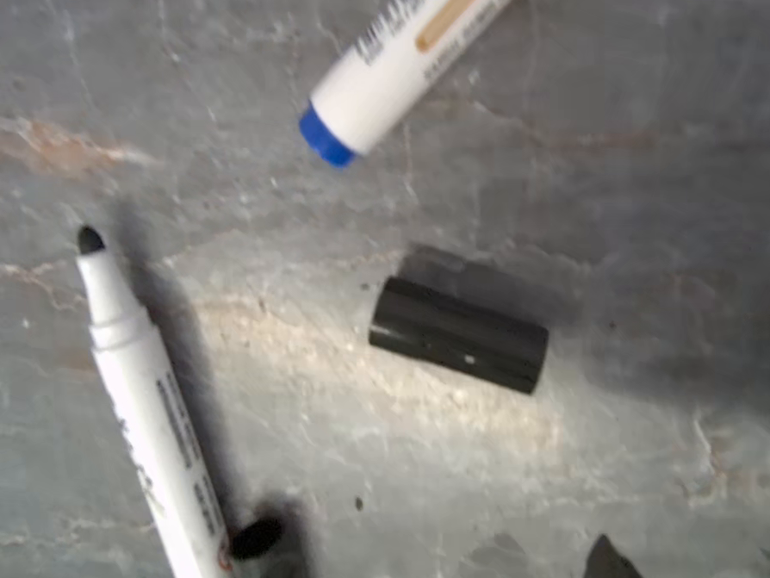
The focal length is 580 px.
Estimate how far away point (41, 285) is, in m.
0.14
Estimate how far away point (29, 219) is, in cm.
13.4
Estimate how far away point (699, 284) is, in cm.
11.1
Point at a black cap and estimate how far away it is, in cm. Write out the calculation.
Pixel: (425, 323)
Endpoints: (376, 308), (543, 360)
Size in the image = sqrt((543 - 376)^2 + (360 - 308)^2) = 175 px
Real size ≈ 3.4 cm
Distance from the camera = focal length * real size / size in the image = 580 * 3.4 / 175 = 11.3 cm
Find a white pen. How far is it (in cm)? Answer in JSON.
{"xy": [132, 358], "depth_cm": 12.7}
